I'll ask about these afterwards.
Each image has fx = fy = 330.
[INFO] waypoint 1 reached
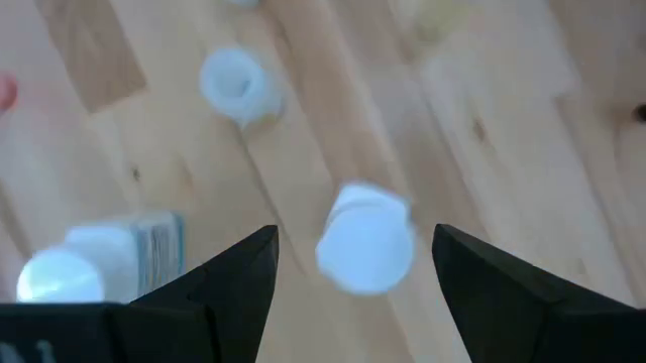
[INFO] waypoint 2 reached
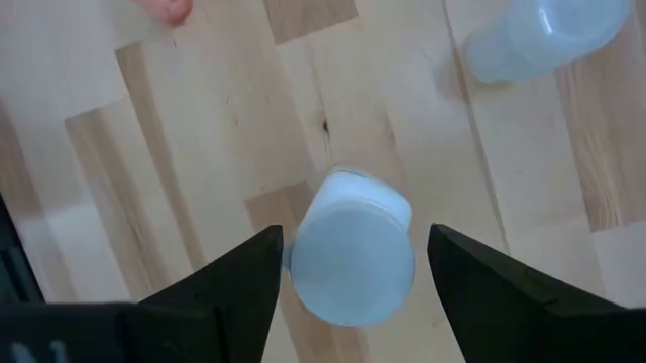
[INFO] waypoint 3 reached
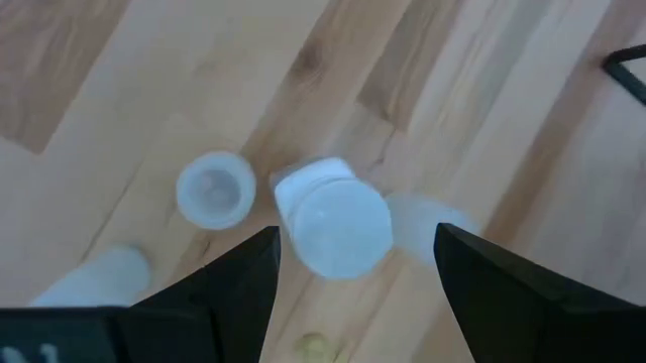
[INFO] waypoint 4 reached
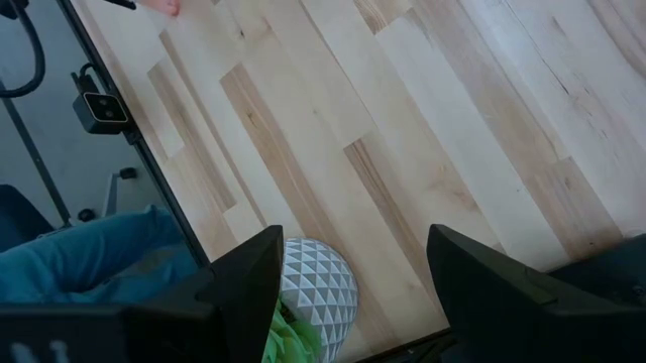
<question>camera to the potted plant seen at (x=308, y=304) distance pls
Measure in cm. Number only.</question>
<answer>26.0</answer>
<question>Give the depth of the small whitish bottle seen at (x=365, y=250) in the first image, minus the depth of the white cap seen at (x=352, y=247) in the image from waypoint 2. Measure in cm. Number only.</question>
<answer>3.9</answer>
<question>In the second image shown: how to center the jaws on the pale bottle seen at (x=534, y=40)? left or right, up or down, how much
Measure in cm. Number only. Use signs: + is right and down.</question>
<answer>(+6.3, -6.3)</answer>
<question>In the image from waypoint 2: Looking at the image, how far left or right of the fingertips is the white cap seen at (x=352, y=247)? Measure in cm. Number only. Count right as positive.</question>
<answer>-0.3</answer>
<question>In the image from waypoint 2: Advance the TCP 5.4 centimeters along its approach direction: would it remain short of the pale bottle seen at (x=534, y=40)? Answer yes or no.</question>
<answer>no</answer>
